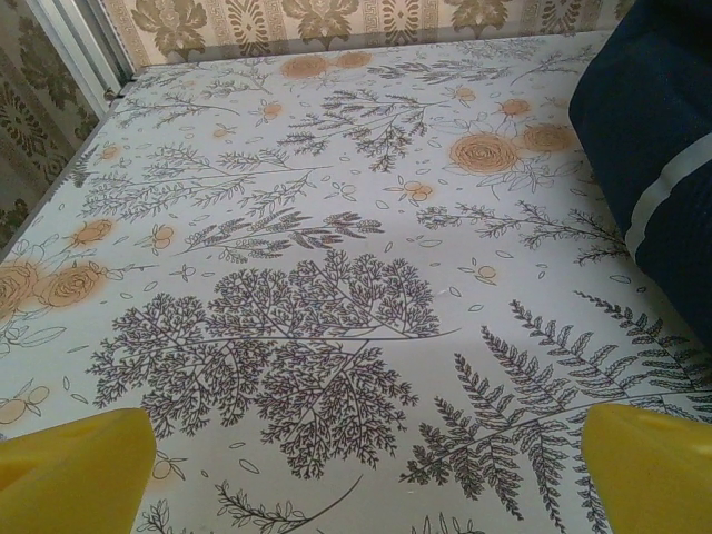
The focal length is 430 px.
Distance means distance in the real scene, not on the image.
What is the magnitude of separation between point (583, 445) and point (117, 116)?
37.4cm

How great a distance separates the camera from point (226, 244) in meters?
0.234

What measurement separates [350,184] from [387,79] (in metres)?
0.124

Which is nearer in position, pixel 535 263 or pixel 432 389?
pixel 432 389

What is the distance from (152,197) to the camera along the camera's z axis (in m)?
0.266

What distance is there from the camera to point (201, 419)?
0.563 ft

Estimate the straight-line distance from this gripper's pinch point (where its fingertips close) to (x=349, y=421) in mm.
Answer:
76

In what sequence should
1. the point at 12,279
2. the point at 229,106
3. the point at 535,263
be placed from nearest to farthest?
the point at 535,263, the point at 12,279, the point at 229,106

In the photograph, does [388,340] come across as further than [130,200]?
No

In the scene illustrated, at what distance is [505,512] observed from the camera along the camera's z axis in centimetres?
14.1

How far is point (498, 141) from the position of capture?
26.9cm

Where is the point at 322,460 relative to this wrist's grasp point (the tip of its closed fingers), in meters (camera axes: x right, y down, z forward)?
(-0.016, 0.036, 0.064)

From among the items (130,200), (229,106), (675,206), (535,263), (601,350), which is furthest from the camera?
(229,106)

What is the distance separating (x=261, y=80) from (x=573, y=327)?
297mm

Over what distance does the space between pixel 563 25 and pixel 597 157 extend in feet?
0.845

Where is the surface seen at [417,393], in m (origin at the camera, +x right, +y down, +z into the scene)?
(0.023, 0.049, 0.170)

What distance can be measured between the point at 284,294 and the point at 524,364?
4.37 inches

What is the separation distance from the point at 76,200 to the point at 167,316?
128 mm

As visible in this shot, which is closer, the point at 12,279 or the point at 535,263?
the point at 535,263

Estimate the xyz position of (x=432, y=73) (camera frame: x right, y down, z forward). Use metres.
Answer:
(0.055, -0.148, 0.330)

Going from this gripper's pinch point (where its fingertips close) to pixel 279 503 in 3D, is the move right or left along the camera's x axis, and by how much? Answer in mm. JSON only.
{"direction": "left", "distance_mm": 30}

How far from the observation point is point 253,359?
0.612ft

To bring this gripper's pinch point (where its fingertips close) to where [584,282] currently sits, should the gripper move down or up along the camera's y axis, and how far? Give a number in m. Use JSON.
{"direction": "up", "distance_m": 0.028}

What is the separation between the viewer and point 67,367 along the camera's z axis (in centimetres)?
19.3

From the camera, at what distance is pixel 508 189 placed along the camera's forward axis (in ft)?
0.787

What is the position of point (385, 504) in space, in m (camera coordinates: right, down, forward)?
(0.009, 0.080, 0.146)

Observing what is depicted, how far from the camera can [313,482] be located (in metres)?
0.153
